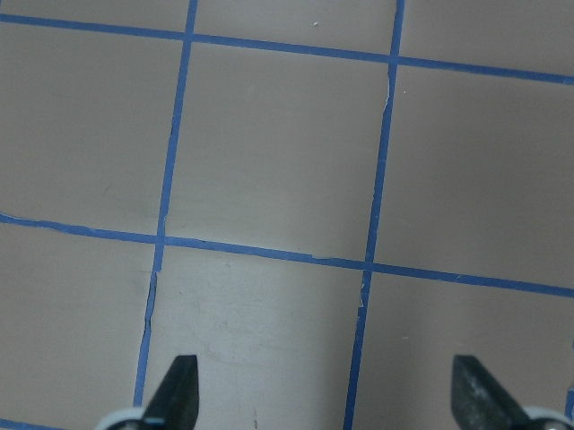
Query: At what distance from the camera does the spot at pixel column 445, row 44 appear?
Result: Depth: 18.7 inches.
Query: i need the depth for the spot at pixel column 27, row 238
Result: It's about 19.2 inches away.
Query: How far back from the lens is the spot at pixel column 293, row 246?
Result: 18.8 inches, roughly.
